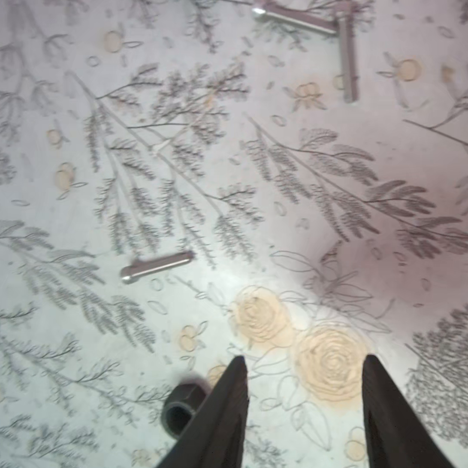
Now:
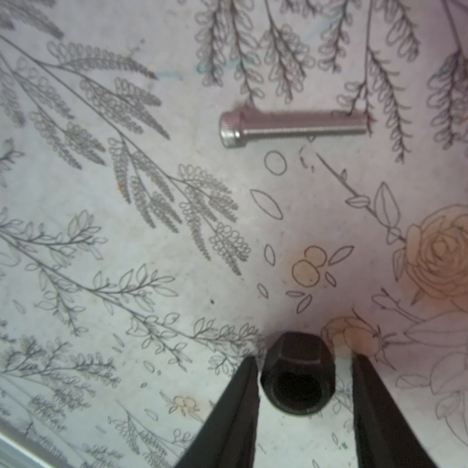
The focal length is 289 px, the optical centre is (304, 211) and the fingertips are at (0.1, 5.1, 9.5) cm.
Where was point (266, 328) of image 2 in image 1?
[175, 385]
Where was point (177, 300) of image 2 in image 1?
[123, 377]
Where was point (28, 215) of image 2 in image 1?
[41, 341]
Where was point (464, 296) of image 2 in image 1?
[275, 337]
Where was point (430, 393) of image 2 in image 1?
[283, 410]
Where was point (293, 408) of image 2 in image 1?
[177, 435]
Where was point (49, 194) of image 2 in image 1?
[51, 326]
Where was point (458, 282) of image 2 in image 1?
[268, 329]
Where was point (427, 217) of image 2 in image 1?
[237, 295]
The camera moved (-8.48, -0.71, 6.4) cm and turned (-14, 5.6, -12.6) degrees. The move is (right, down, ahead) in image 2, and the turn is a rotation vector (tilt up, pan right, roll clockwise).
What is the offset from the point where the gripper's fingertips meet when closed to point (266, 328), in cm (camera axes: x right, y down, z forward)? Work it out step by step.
Same point in image 1: (175, 385)
Lens distortion: small
With the camera's turn undone = (175, 385) rotated by (14, -5.6, 12.6) degrees = (128, 274)
Shift in x = 128 − 266 = -138 px
Pixels from centre = 128 − 304 = -176 px
Depth = (focal length × move right − pixels from centre × move ahead) ÷ shift = (289 × (-8.48) − (-176) × 6.4) ÷ (-138) = (-2450.72 − (-1126.4)) ÷ (-138) = -1324.32 ÷ (-138) = 9.6 cm
Right of the camera ≈ -1.3 cm
Down from the camera ≈ 3.6 cm
From the fingertips = (right, down, depth) − fingertips = (-1.3, 3.6, 9.6) − (0.1, 5.1, 9.5) = (-1.4, -1.5, 0.1) cm
Between the fingers? maybe
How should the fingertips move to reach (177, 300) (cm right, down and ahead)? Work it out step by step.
Same point in image 1: (123, 377)
Lens distortion: small
With the camera's turn undone = (123, 377) rotated by (14, -5.6, 12.6) degrees = (75, 258)
Shift in x = 75 − 177 = -102 px
Pixels from centre = 75 − 304 = -229 px
Depth = (focal length × move right − pixels from centre × move ahead) ÷ shift = (289 × (-8.48) − (-229) × 6.4) ÷ (-102) = (-2450.72 − (-1465.6)) ÷ (-102) = -985.12 ÷ (-102) = 9.7 cm
Right of the camera ≈ -4.2 cm
Down from the camera ≈ 2.8 cm
From the fingertips = (right, down, depth) − fingertips = (-4.2, 2.8, 9.7) − (0.1, 5.1, 9.5) = (-4.3, -2.3, 0.2) cm
Between the fingers? no
